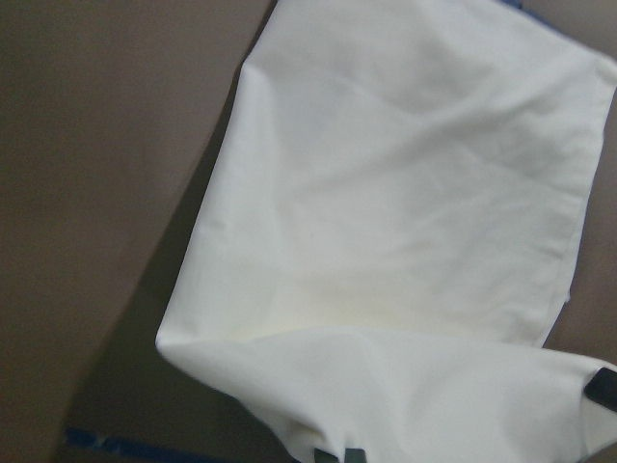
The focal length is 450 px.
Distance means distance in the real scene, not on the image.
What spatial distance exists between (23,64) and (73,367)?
178 mm

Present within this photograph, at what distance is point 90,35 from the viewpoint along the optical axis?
263 mm

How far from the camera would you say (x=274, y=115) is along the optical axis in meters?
0.294

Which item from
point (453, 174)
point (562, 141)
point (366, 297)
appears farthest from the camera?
point (562, 141)

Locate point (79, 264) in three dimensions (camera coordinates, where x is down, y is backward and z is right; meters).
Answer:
(0.018, -0.267, -0.137)

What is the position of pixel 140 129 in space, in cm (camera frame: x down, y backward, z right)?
(-6.4, -27.4, -10.3)

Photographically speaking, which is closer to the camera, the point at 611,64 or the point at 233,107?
the point at 233,107

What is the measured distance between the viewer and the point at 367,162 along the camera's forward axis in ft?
1.015

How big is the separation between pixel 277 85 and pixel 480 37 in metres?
0.162

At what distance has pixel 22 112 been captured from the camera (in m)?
0.255

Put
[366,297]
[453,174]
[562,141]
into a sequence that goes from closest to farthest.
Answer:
1. [366,297]
2. [453,174]
3. [562,141]

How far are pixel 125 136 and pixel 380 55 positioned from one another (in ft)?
0.580

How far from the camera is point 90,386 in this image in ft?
0.884

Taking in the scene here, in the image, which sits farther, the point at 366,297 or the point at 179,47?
the point at 366,297

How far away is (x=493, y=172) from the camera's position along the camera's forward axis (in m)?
0.349

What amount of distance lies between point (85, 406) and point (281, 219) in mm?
164

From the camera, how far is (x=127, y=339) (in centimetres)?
27.5

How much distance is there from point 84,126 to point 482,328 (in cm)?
31.3

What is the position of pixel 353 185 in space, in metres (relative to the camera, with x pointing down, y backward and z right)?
(-0.033, -0.308, 0.030)

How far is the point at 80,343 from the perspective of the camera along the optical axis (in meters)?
0.268

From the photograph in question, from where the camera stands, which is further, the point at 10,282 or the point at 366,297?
the point at 366,297

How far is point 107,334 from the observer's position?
272mm

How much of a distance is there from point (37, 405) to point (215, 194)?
162mm
